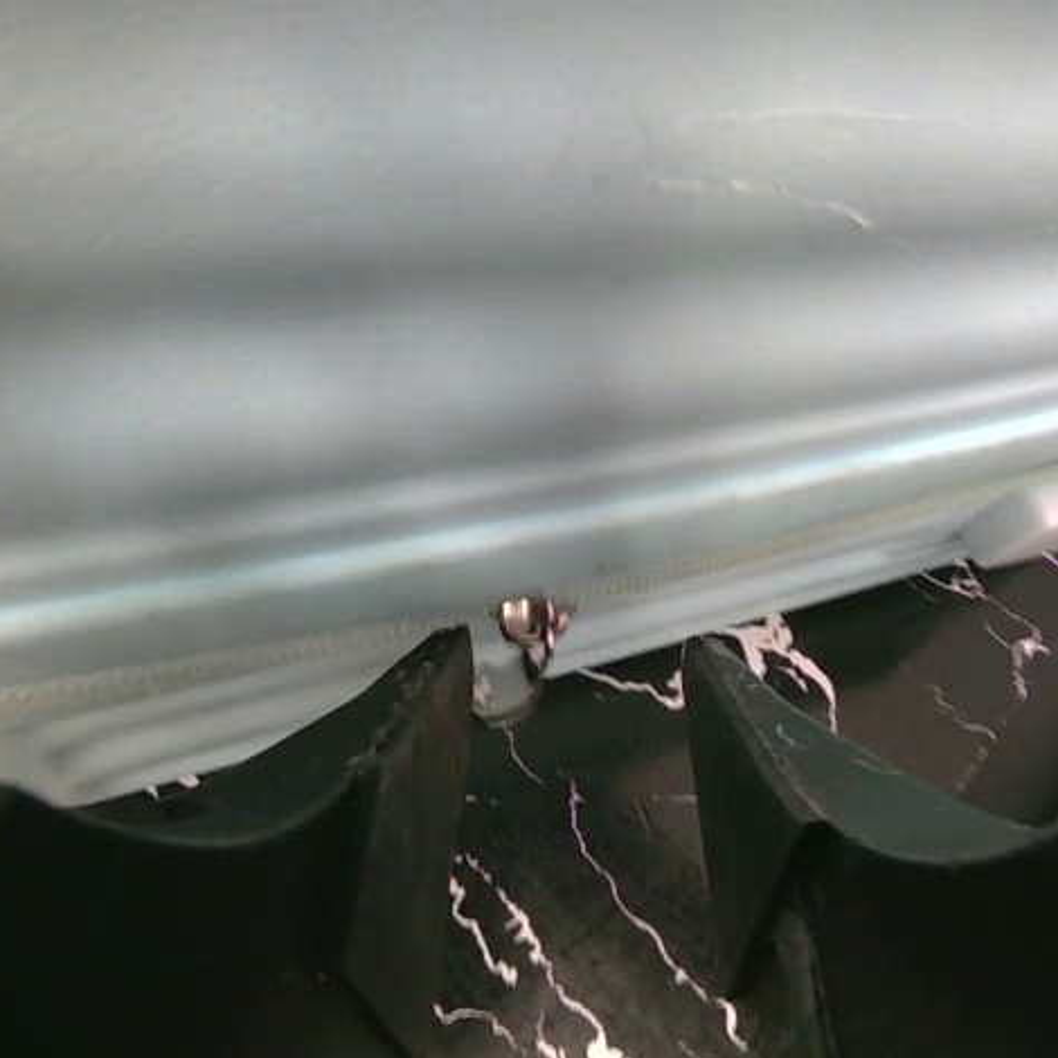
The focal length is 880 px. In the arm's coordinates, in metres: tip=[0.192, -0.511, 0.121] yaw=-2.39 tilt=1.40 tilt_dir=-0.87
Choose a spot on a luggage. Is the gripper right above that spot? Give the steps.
Luggage: at (548, 271)
Where the gripper would land: (469, 807)
Offset right in the image ~ -0.026 m, after correcting for the viewing angle (in raw pixels, the point is right of the landing spot)
Offset up in the image ~ 0.005 m
Image right, in the arm's axes = (cos(yaw), sin(yaw)) = (cos(-2.39), sin(-2.39)) = (-0.731, -0.683)
Image up, in the arm's axes = (-sin(yaw), cos(yaw)) = (0.683, -0.731)
Move = offset right * image right + offset up * image up = -0.026 * (-0.731, -0.683) + 0.005 * (0.683, -0.731) = (0.022, 0.014) m
New position = tip + move = (0.192, -0.511) + (0.022, 0.014) = (0.214, -0.497) m
Length of the move = sqrt(0.022**2 + 0.014**2) = 0.026 m
Lined up (within 0.02 m)? 0.026 >= 0.02, so no
